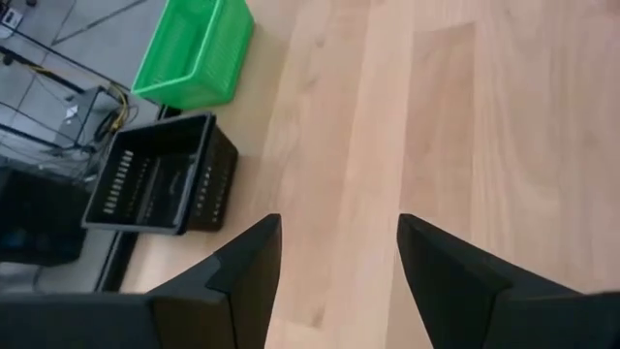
> Which is closer to the camera if you compare point (105,71) and point (174,178)? Tell me briefly.
Between point (105,71) and point (174,178), the lens is nearest to point (174,178).
> i need the depth for the black basket located at (159,174)
Tell me briefly.
The estimated depth of the black basket located at (159,174) from the camera is 0.369 m.
> does the camera sit more than 0.73 m from point (326,18)
no
> Which of point (438,21) and point (108,106) is at the greater distance from the camera? Tell me briefly.
Measured from the camera, the farther of point (438,21) and point (108,106) is point (108,106).
